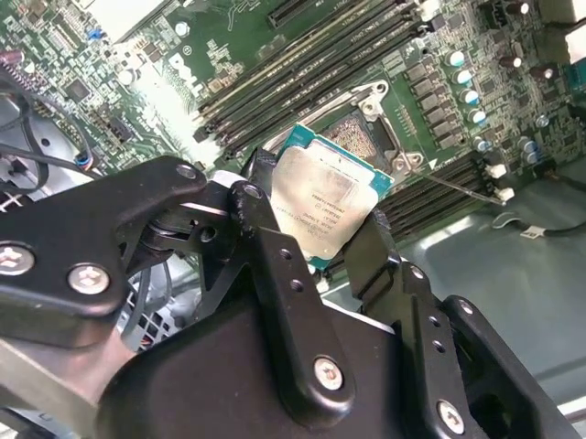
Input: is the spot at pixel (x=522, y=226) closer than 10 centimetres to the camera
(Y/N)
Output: N
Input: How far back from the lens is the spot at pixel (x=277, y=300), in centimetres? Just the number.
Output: 7.4
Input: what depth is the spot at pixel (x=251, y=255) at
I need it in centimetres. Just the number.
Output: 8.9
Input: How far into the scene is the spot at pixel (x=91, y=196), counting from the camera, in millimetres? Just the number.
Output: 80
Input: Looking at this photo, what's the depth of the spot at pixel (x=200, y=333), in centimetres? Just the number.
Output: 6.8
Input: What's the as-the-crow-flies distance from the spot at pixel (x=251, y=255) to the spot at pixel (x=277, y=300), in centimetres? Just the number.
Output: 1.8
